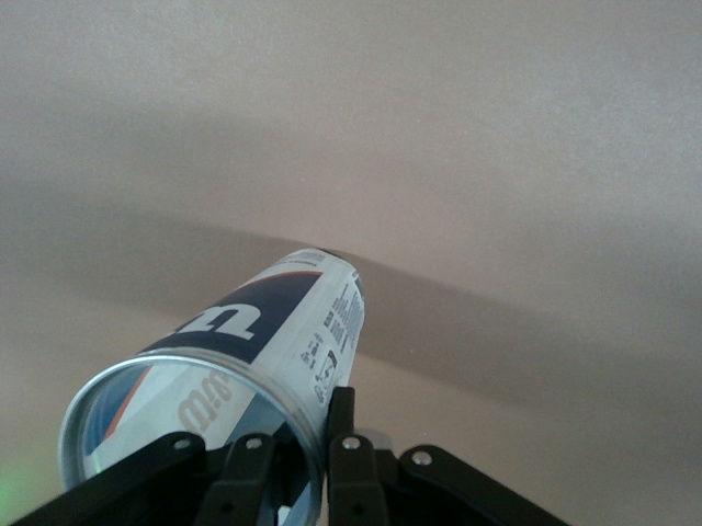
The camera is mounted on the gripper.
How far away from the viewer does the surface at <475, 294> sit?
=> That's 12.0 inches.
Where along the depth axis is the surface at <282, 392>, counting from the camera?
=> Estimated at 4.8 inches.
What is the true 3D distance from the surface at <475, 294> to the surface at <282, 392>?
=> Looks like 8.4 inches.
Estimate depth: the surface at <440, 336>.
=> Close to 12.5 inches.
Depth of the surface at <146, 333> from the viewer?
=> 13.7 inches from the camera.
